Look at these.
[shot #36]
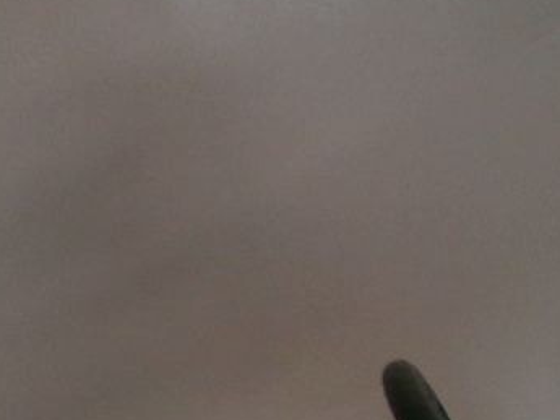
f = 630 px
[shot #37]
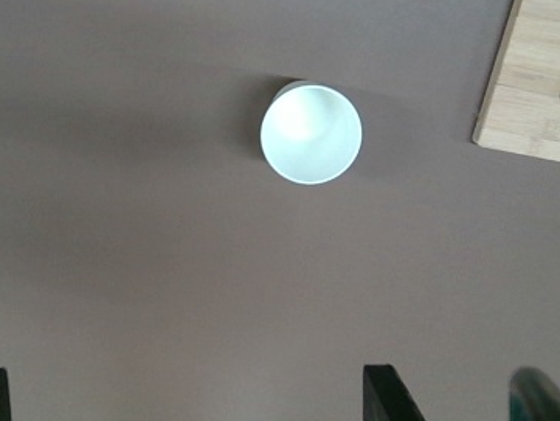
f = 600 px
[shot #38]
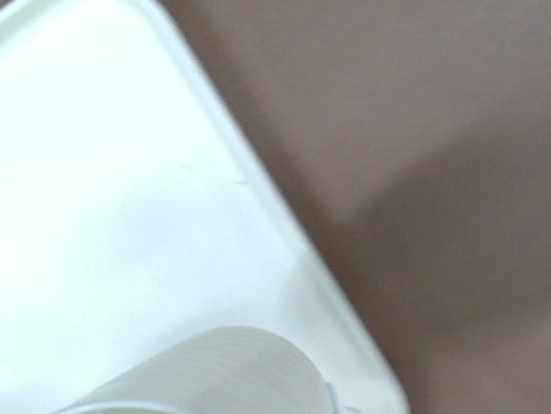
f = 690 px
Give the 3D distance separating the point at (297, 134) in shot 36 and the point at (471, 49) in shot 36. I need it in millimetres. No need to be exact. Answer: 145 millimeters or so.
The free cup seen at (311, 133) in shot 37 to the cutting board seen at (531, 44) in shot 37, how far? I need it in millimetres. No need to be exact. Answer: Approximately 194 millimeters.
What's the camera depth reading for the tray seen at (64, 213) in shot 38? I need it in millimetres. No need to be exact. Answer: About 279 millimeters.
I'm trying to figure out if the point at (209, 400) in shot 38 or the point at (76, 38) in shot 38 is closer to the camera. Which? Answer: I'd say the point at (209, 400) in shot 38.
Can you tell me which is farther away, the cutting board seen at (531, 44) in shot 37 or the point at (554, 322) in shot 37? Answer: The point at (554, 322) in shot 37 is more distant.
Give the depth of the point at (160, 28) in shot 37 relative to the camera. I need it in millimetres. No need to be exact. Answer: The point at (160, 28) in shot 37 sits about 496 millimeters away.
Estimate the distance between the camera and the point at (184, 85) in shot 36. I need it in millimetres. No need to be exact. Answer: The camera is 488 millimeters from the point at (184, 85) in shot 36.
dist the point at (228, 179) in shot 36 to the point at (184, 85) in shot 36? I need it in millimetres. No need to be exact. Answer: They're about 83 millimeters apart.
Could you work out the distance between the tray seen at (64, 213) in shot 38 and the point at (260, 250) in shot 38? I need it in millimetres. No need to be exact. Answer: 78 millimeters or so.
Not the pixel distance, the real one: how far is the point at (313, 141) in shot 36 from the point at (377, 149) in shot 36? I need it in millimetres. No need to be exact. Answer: approx 52 millimeters
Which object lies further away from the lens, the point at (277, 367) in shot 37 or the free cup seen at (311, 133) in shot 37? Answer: the point at (277, 367) in shot 37
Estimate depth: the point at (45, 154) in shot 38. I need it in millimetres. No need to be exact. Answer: Depth: 275 millimeters.
